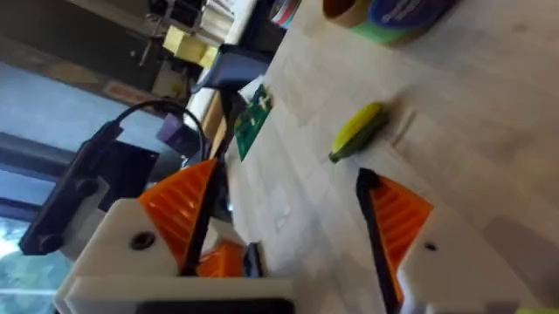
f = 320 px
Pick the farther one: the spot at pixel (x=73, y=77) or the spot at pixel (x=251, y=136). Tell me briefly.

Looks like the spot at pixel (x=73, y=77).

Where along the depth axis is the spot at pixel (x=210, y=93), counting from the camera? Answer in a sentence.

The camera is 1.92 m from the spot at pixel (x=210, y=93).

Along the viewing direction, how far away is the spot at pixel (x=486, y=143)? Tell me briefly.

Looks like 0.27 m.

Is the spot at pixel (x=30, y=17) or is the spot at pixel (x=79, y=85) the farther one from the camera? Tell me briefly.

Farther: the spot at pixel (x=30, y=17)

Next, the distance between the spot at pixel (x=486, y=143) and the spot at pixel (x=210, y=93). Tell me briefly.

Looks like 1.80 m.

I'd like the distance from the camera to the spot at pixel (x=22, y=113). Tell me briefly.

Estimated at 2.70 m.

